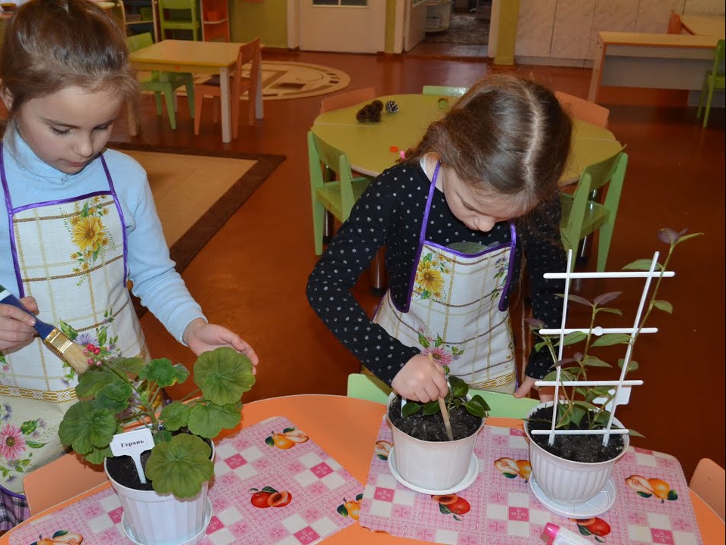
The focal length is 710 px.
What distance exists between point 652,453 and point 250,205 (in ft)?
11.0

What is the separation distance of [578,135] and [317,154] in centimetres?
119

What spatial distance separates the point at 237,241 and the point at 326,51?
5397 mm

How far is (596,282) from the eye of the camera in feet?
11.4

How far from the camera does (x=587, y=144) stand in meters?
3.15

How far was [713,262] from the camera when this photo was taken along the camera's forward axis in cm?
370

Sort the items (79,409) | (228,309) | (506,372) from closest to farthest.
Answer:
(79,409) < (506,372) < (228,309)

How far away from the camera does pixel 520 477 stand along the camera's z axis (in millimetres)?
1146

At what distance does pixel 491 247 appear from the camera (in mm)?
1509

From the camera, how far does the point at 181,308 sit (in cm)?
135

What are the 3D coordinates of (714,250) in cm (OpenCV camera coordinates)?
(183, -12, 383)

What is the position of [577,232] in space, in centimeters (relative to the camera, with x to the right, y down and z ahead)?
(82, -15, 279)

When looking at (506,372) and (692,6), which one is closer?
(506,372)

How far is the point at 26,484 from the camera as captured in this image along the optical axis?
1.09 m

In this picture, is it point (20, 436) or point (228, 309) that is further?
point (228, 309)

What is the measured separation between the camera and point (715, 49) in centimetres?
593

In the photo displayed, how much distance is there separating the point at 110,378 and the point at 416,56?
314 inches

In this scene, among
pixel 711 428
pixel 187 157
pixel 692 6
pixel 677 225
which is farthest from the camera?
pixel 692 6

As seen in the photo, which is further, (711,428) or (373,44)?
(373,44)

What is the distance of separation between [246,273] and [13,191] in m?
2.24

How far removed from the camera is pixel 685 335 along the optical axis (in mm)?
3051

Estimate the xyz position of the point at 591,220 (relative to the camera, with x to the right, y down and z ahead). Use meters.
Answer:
(0.99, -0.22, 3.15)

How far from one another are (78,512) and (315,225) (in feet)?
8.54
